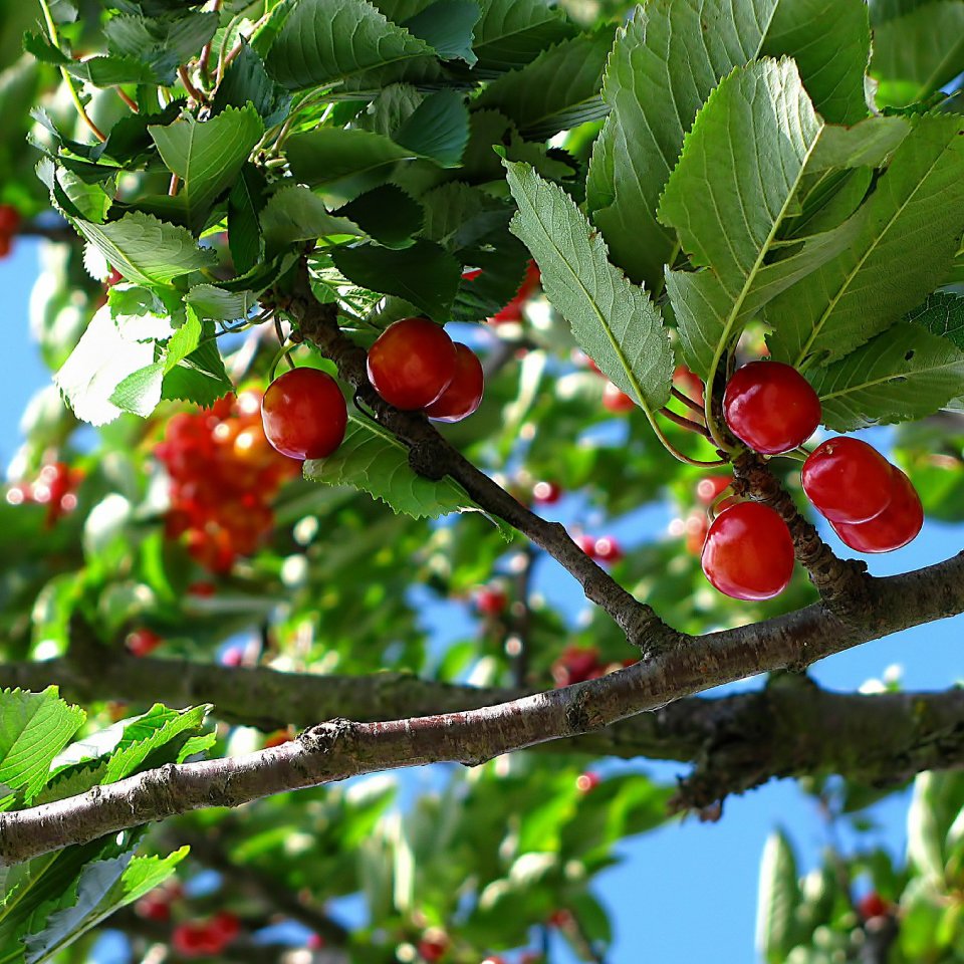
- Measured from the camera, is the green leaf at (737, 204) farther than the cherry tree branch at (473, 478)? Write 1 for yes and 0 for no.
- 0
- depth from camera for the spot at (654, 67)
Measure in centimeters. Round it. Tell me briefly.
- Looking through the camera, the spot at (654, 67) is about 37 cm away.
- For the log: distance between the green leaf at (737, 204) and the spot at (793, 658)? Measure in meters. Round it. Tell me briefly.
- The Euclidean distance from the green leaf at (737, 204) to the spot at (793, 658) measures 0.09 m.
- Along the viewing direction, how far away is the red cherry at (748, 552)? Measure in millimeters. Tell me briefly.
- Along the camera's viewing axis, the red cherry at (748, 552) is 378 mm out.
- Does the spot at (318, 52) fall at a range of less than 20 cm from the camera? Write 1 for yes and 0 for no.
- 0
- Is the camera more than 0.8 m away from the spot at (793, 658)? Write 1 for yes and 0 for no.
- 0
